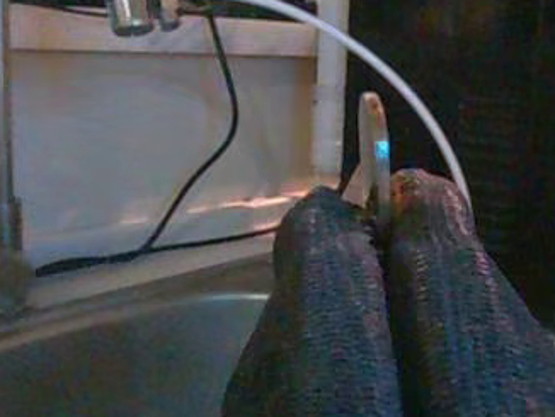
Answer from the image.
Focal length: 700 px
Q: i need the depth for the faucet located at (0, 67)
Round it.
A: 0.49 m
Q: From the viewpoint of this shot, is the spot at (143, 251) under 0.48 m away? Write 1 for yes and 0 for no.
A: 0
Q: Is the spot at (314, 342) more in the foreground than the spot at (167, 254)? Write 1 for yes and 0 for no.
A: 1
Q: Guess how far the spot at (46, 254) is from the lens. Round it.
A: 0.62 m
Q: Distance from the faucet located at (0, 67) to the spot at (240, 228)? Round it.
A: 0.33 m
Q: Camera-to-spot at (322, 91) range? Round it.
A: 0.68 m
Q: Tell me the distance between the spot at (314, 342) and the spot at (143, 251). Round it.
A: 0.61 m
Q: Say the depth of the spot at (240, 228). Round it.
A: 0.76 m
